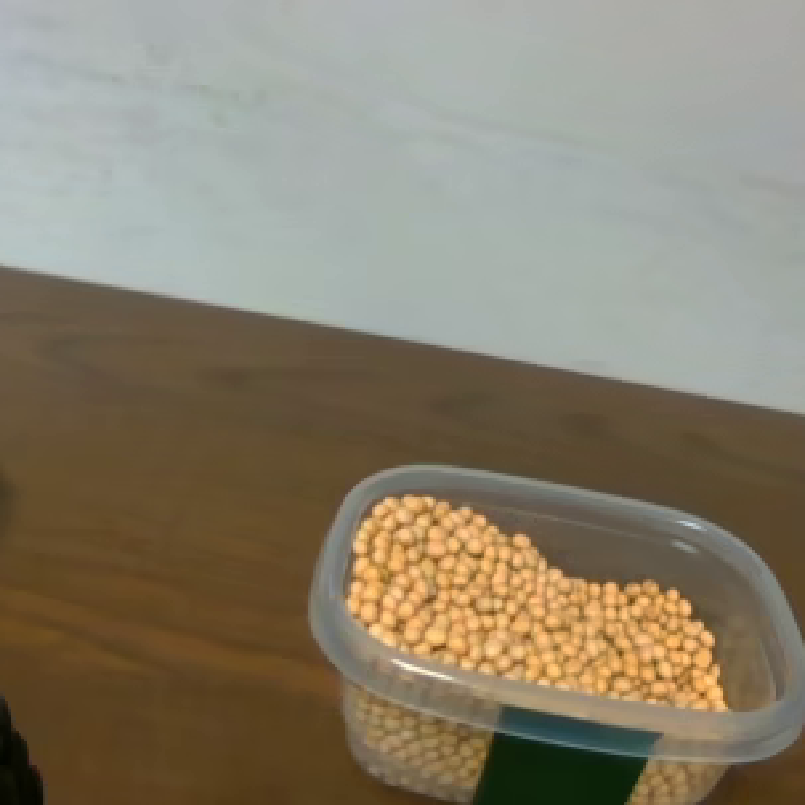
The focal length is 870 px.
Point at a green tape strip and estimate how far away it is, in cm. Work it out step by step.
Pixel: (553, 785)
Edges: (490, 748), (628, 794)
Apparent size = √((628 − 490)² + (794 − 748)²) = 145 px
True size ≈ 4.6 cm
Distance from the camera = focal length × true size / apparent size = 870 × 4.6 / 145 = 27.6 cm
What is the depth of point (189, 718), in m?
0.301
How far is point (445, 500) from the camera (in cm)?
32.5
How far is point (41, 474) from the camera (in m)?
0.408
